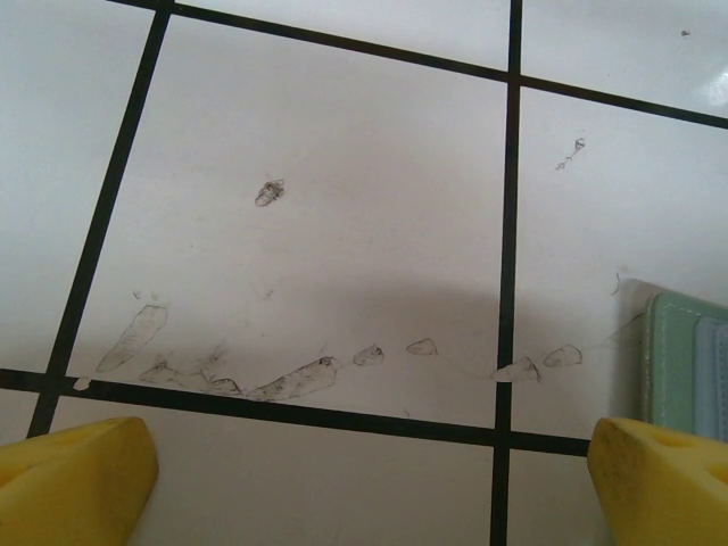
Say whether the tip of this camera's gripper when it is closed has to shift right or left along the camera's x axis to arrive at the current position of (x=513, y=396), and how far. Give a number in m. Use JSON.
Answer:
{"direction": "right", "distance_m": 0.035}

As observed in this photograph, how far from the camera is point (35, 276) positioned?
9.9 centimetres

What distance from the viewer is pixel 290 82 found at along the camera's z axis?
0.394 ft

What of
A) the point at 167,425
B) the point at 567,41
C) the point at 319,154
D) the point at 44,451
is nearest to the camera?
the point at 44,451

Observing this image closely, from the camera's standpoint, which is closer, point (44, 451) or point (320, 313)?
point (44, 451)

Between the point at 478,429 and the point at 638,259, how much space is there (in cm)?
6.5

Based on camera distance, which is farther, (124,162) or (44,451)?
(124,162)

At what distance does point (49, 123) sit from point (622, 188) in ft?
0.50

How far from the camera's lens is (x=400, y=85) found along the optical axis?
125 millimetres

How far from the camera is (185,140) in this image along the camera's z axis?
0.11 m

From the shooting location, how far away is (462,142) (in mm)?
123

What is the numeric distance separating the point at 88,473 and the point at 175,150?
0.241 ft

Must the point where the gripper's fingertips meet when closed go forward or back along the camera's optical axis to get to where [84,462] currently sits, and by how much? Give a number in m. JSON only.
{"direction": "back", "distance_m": 0.019}

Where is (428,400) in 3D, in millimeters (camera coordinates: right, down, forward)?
(15, 29, 104)

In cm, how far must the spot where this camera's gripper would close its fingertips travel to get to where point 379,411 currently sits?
0.9

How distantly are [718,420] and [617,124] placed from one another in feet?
0.28

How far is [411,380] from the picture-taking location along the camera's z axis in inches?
4.12

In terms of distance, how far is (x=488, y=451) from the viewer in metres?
0.10

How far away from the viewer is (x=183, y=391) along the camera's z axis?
3.82 inches

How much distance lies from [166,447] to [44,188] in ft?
0.22

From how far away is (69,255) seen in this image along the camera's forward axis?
101 millimetres

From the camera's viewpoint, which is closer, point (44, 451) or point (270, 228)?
point (44, 451)

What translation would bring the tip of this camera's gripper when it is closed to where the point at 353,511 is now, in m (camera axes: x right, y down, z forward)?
(-0.003, 0.016, 0.002)

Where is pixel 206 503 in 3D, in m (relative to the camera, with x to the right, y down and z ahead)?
(-0.032, 0.047, 0.092)

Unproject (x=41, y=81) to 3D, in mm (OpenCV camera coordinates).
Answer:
(-79, -48, 110)

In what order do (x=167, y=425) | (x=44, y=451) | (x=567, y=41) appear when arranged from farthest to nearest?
(x=567, y=41)
(x=167, y=425)
(x=44, y=451)

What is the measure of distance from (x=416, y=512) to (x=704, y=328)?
8.3 centimetres
